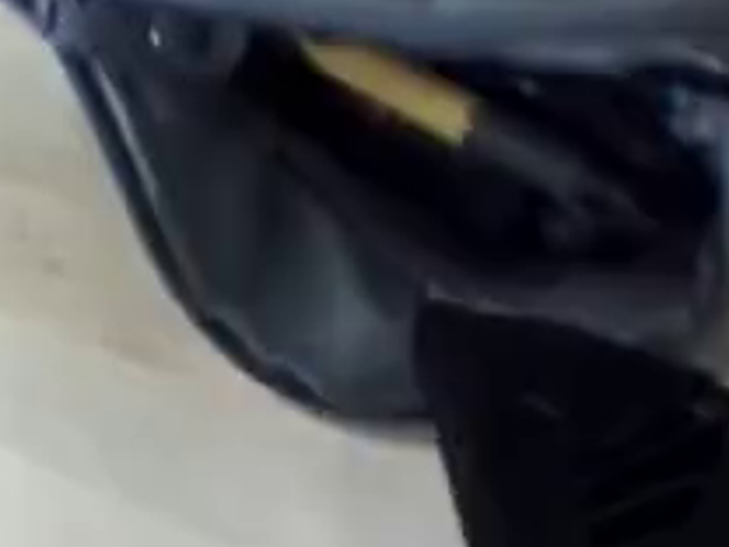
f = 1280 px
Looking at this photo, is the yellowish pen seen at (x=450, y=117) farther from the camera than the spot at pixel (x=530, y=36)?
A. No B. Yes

B

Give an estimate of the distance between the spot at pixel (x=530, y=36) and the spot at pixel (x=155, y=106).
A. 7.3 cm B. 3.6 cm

A

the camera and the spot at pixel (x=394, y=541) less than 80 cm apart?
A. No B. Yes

B

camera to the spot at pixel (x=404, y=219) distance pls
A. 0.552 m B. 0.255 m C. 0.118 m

B

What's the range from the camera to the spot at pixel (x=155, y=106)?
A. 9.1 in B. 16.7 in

A

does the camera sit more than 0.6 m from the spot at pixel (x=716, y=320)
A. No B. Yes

A

